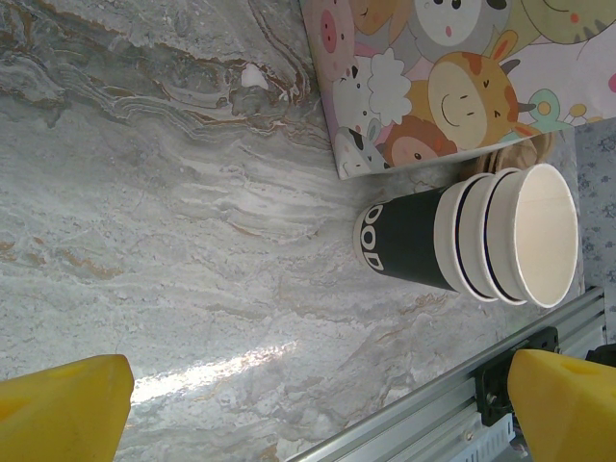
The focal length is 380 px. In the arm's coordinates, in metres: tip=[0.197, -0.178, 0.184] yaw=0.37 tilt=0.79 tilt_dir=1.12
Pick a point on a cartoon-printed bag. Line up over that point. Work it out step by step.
Cartoon-printed bag: pixel (428, 81)
Going straight down, the gripper lands at: (153, 301)
Gap right in the image ≈ 0.117 m
Gap up in the image ≈ 0.126 m
Image right, in the arm's axes = (cos(yaw), sin(yaw)) = (cos(0.37), sin(0.37)) = (0.932, 0.362)
Image up, in the arm's axes = (-sin(yaw), cos(yaw)) = (-0.362, 0.932)
Move = gap right × image right + gap up × image up = 0.117 × (0.932, 0.362) + 0.126 × (-0.362, 0.932) = (0.063, 0.160) m
New position = tip + move = (0.197, -0.178) + (0.063, 0.160) = (0.260, -0.018) m
Distance to move = √(0.063² + 0.160²) = 0.172 m
Lined up before moving (within 0.02 m)? 0.172 ≥ 0.02, so no
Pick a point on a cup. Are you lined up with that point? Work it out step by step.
Cup: pixel (531, 228)
Going straight down, the gripper lands at: (153, 301)
Gap right in the image ≈ 0.197 m
Gap up in the image ≈ 0.046 m
Image right, in the arm's axes = (cos(yaw), sin(yaw)) = (cos(0.37), sin(0.37)) = (0.932, 0.362)
Image up, in the arm's axes = (-sin(yaw), cos(yaw)) = (-0.362, 0.932)
Move = gap right × image right + gap up × image up = 0.197 × (0.932, 0.362) + 0.046 × (-0.362, 0.932) = (0.167, 0.114) m
New position = tip + move = (0.197, -0.178) + (0.167, 0.114) = (0.364, -0.064) m
Distance to move = √(0.167² + 0.114²) = 0.202 m
Lined up (within 0.02 m)? 0.202 ≥ 0.02, so no
